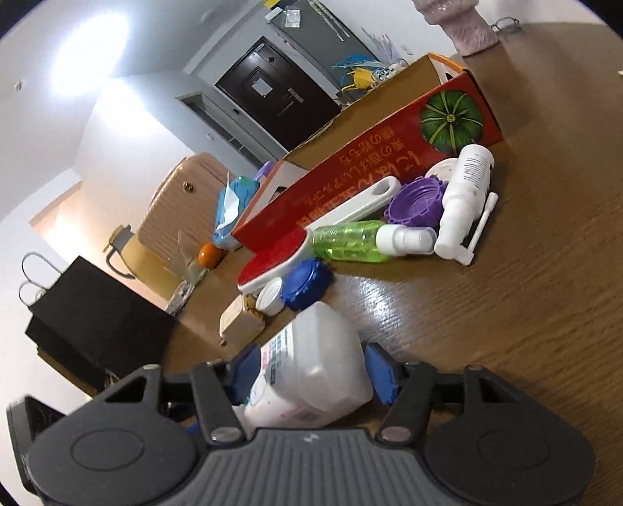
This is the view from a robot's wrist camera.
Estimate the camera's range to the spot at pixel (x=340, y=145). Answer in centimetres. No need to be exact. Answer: Around 46 centimetres.
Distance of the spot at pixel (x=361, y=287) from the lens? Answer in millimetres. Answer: Around 223 millimetres.
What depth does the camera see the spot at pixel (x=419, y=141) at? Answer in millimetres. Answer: Around 224 millimetres.
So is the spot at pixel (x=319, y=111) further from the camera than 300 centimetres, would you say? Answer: Yes.
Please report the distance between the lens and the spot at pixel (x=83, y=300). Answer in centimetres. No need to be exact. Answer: Around 51 centimetres.
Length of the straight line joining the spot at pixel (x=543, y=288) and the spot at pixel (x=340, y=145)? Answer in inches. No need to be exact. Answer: Around 17 inches.
